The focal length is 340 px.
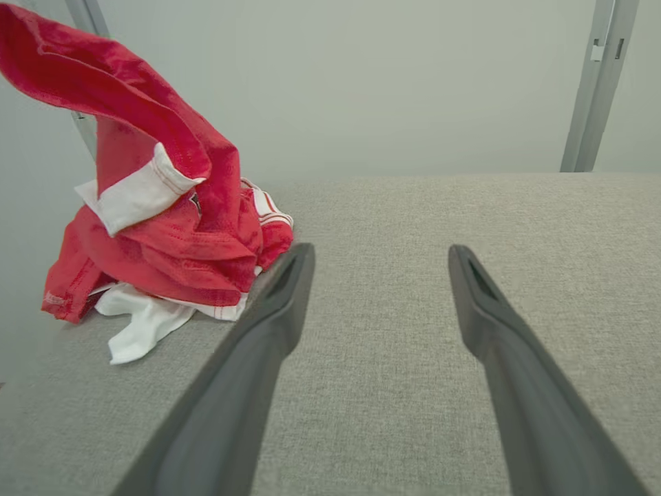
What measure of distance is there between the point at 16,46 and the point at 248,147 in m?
0.641

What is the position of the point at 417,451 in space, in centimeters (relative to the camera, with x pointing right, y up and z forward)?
(4.6, -10.7, 17.4)

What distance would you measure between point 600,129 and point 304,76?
617 mm

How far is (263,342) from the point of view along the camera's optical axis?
0.247 feet

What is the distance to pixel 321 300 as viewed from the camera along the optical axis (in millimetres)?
268

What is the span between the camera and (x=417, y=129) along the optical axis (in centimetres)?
69.7

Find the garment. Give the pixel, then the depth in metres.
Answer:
(161, 227), 0.238 metres

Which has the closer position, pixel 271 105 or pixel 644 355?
pixel 644 355

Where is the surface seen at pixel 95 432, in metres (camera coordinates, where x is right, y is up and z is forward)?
(-0.142, -0.112, 0.216)

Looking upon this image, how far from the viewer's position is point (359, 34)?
24.56 inches

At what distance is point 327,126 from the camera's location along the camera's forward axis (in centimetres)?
74.2

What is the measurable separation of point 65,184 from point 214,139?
25.23 inches

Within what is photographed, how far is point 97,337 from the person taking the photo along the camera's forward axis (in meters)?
0.285

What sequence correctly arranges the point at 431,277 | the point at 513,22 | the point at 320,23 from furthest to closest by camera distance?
the point at 320,23 > the point at 513,22 > the point at 431,277

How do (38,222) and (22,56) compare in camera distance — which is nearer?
(22,56)

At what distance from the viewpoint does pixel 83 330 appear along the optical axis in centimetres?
29.8

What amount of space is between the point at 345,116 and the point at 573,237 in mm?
552

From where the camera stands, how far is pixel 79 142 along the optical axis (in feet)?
2.352
